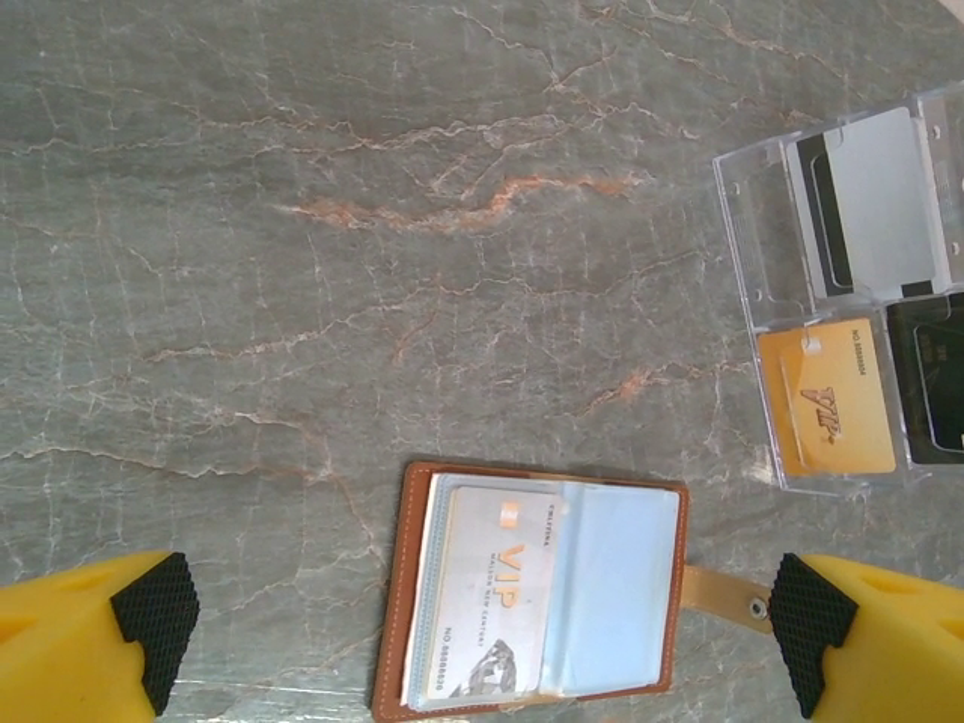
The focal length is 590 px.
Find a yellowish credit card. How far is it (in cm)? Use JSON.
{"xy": [821, 372], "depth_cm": 32.4}
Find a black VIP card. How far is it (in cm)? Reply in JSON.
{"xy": [925, 327], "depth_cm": 31.0}
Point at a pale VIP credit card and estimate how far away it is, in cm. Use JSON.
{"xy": [500, 543], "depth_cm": 25.3}
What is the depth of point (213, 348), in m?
0.212
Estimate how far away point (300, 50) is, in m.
0.227
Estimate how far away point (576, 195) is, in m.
0.285
